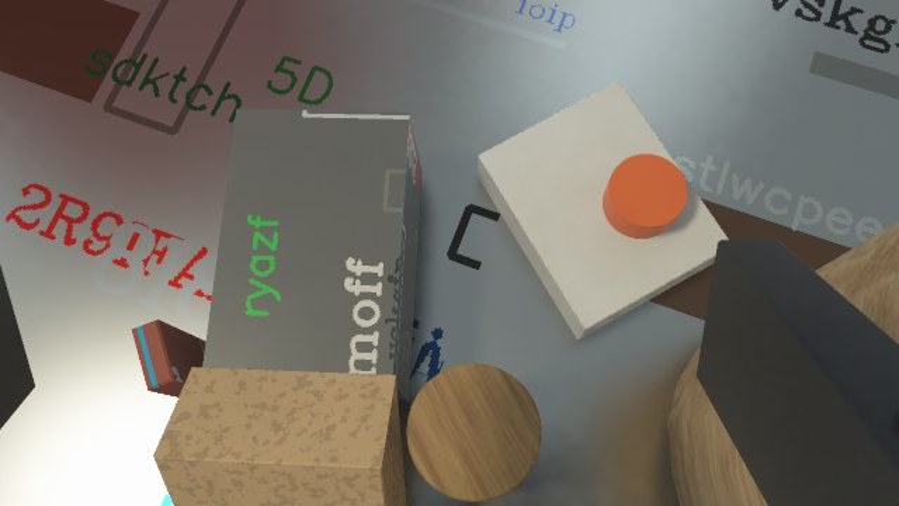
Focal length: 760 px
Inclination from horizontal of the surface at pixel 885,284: 90°
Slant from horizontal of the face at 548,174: 0°
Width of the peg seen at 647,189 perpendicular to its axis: 3 centimeters
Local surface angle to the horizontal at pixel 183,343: 90°
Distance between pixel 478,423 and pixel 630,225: 10 centimeters
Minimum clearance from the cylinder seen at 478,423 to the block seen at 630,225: 4 centimeters
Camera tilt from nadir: 16°
